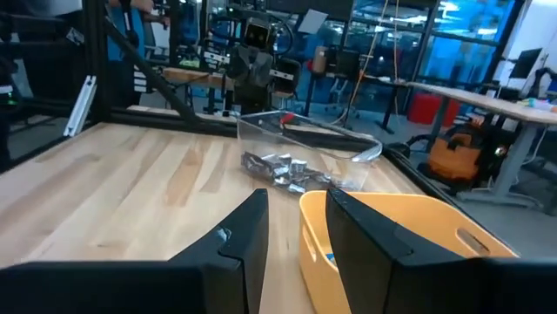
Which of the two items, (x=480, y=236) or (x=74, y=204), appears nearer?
(x=480, y=236)

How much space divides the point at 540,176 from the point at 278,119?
3.550m

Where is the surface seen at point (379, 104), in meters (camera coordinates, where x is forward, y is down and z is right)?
(4.509, -0.807, 1.620)

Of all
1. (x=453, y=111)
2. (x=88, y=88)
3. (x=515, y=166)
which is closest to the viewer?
(x=88, y=88)

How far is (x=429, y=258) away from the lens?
6.1cm

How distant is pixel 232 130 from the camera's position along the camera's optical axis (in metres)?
0.719

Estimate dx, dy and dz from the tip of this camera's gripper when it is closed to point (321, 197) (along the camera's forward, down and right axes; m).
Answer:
(0.233, 0.032, 0.043)

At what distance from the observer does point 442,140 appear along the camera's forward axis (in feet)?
9.138

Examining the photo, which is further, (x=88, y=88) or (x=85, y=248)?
(x=88, y=88)

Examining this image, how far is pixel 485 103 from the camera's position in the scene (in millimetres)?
2410

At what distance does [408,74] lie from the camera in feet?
14.613

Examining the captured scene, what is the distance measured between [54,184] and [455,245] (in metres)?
0.548

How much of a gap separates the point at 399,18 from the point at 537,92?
2.002 m

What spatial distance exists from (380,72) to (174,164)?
176.96 inches

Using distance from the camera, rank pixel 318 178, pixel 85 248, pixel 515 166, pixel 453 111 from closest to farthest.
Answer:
pixel 85 248
pixel 318 178
pixel 515 166
pixel 453 111

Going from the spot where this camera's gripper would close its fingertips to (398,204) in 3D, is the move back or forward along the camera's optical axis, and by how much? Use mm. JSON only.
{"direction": "forward", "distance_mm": 256}

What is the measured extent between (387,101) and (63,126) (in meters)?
4.544

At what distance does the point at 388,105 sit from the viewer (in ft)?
14.534

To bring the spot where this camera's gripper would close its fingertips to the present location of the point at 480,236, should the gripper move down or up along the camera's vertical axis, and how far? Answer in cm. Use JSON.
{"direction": "down", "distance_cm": 7.3}

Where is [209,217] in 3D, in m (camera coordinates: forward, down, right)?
(0.395, 0.087, -0.094)

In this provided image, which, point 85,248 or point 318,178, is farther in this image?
point 318,178

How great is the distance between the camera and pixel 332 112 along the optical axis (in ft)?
14.554

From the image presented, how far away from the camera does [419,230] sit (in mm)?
374

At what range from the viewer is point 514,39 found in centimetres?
422.4

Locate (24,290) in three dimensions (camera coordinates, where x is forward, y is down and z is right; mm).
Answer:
(36, 17, -32)

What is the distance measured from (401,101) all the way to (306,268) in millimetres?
4832

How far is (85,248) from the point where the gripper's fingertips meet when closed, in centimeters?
30.9
